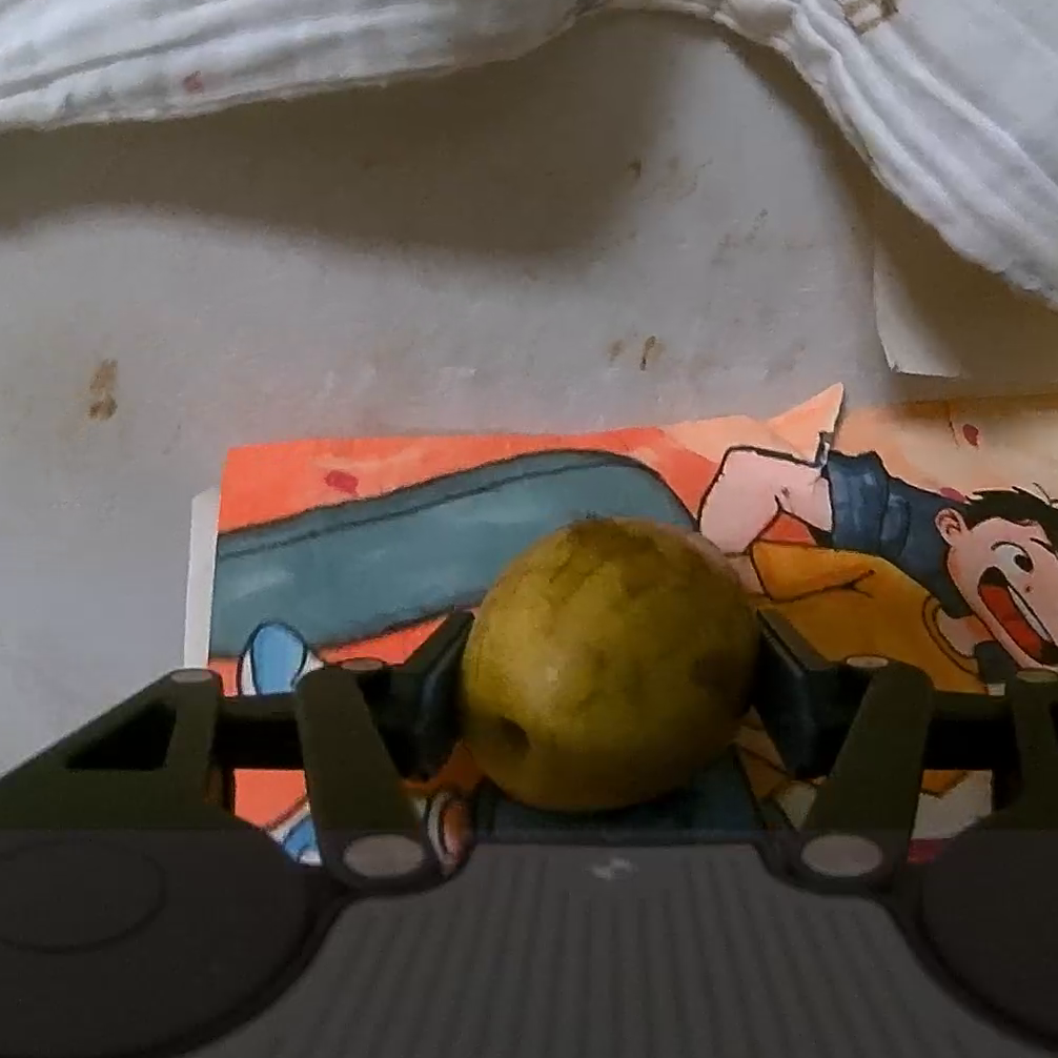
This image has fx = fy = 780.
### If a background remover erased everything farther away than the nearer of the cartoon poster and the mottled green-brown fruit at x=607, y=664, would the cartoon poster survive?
No

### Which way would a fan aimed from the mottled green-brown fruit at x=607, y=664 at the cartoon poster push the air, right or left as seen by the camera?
Right

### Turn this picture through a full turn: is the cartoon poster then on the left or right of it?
Right

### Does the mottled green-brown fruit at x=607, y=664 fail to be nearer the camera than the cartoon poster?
No

